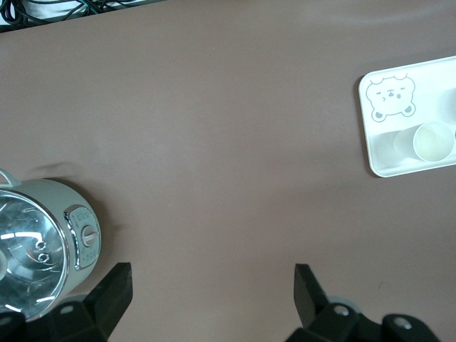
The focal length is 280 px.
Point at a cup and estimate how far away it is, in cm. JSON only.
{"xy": [428, 142], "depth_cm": 53.0}
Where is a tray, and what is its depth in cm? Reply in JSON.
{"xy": [401, 97], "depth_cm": 57.5}
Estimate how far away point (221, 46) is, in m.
0.57
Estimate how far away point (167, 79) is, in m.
0.58
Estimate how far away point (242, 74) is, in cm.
57.7
